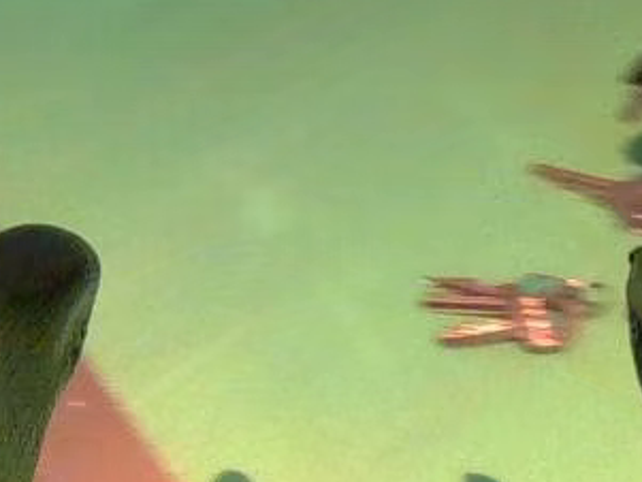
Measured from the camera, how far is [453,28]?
0.38 meters

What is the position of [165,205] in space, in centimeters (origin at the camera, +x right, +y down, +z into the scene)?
(-6.0, -1.4, 33.4)

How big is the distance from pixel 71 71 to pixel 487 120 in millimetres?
189

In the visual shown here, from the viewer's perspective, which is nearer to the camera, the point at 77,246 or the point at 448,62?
the point at 77,246

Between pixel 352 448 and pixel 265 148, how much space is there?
0.13m

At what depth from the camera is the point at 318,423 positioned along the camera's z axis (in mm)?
272

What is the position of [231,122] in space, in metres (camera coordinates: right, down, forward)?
(-0.037, -0.049, 0.360)

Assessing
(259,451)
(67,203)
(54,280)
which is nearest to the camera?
(54,280)

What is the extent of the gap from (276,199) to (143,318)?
0.07 meters

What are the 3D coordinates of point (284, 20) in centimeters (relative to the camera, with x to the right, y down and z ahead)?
(-1.7, -10.2, 39.9)

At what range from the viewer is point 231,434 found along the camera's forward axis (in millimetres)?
273

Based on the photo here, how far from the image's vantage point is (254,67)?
1.247 ft

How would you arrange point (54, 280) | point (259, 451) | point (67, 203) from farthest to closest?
1. point (67, 203)
2. point (259, 451)
3. point (54, 280)

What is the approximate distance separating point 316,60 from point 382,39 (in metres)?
0.03

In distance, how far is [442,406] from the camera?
0.891 ft

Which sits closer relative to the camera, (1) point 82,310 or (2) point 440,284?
(1) point 82,310

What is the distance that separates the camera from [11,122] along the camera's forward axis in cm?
37.4

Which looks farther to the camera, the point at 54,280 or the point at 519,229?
the point at 519,229

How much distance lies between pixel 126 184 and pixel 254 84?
0.07 metres

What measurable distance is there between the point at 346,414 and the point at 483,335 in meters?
0.05

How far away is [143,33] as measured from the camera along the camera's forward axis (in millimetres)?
405

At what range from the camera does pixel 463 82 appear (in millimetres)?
358

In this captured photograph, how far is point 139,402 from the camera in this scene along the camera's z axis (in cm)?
28.2
